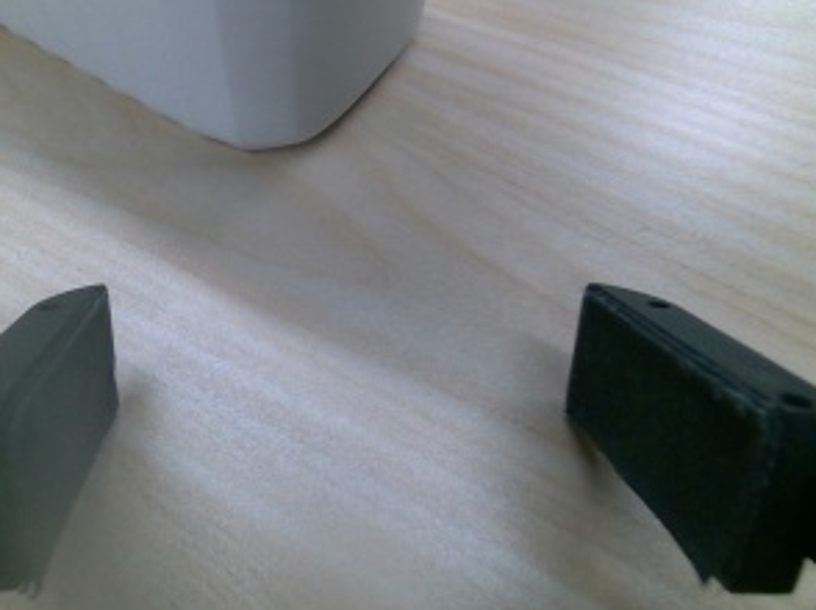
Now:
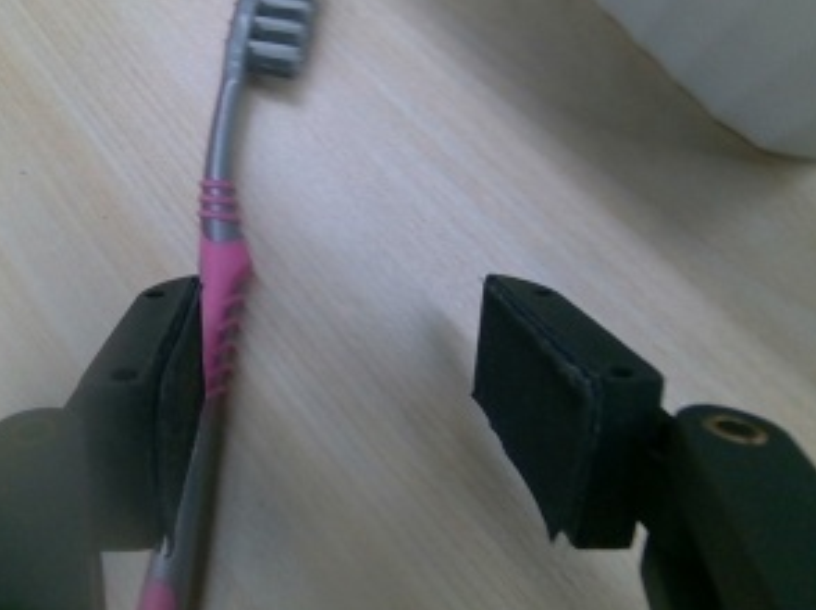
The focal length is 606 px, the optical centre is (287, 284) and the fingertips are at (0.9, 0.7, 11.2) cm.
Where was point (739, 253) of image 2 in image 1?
[254, 246]
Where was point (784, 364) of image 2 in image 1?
[320, 339]
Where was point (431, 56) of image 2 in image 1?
out of view
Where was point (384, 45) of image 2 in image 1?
out of view
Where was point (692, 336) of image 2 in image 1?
[221, 336]
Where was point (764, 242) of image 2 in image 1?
[275, 230]
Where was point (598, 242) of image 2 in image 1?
[110, 271]
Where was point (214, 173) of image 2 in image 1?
out of view
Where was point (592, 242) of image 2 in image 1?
[104, 272]
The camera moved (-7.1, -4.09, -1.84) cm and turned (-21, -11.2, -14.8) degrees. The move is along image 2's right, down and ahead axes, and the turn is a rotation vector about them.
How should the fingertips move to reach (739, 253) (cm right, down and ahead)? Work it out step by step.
In image 1: (254, 246)
Lens distortion: small
With the camera's turn undone = (254, 246) rotated by (21, 11.2, 14.8) degrees = (419, 15)
Shift in x = 419 - 739 = -320 px
Pixels from centre = 419 - 287 = 132 px
Depth = (focal length * move right - pixels from centre * move ahead) / shift = (606 * (-7.1) - 132 * (-1.84)) / (-320) = (-4302.6 - (-242.88)) / (-320) = -4059.72 / (-320) = 12.7 cm
Right of the camera = (x - centre x) * depth / focal length = (739 - 287) * 12.7 / 606 = 9.5 cm
Down from the camera = (y - centre y) * depth / focal length = (253 - 284) * 12.7 / 606 = -0.6 cm
From the fingertips = (right, down, depth) - fingertips = (9.5, -0.6, 12.7) - (0.9, 0.7, 11.2) = (8.6, -1.3, 1.5) cm
Between the fingers? no
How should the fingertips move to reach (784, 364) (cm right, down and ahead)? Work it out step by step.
In image 1: (320, 339)
Lens distortion: small
With the camera's turn undone = (320, 339) rotated by (21, 11.2, 14.8) degrees = (458, 136)
Shift in x = 458 - 784 = -326 px
Pixels from centre = 458 - 287 = 171 px
Depth = (focal length * move right - pixels from centre * move ahead) / shift = (606 * (-7.1) - 171 * (-1.84)) / (-326) = (-4302.6 - (-314.64)) / (-326) = -3987.96 / (-326) = 12.2 cm
Right of the camera = (x - centre x) * depth / focal length = (784 - 287) * 12.2 / 606 = 10.0 cm
Down from the camera = (y - centre y) * depth / focal length = (364 - 284) * 12.2 / 606 = 1.6 cm
From the fingertips = (right, down, depth) - fingertips = (10.0, 1.6, 12.2) - (0.9, 0.7, 11.2) = (9.1, 0.9, 1.0) cm
Between the fingers? no
